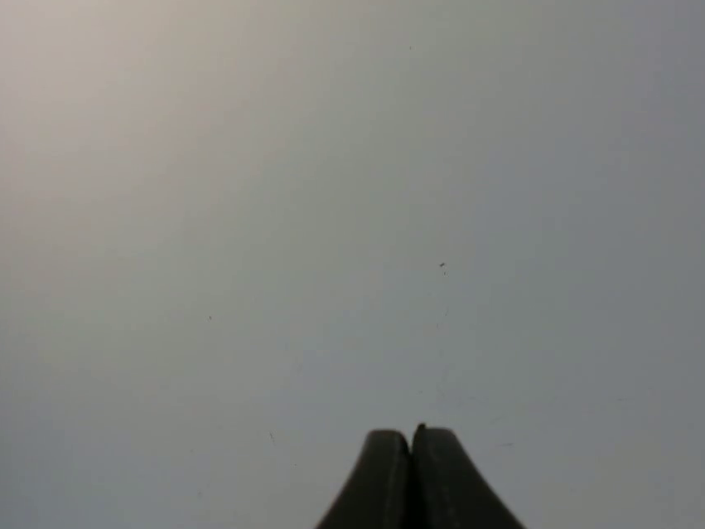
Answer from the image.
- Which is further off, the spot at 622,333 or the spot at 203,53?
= spot at 203,53
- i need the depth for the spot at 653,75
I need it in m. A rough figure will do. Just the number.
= 0.57
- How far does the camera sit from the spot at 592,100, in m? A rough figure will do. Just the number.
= 0.59
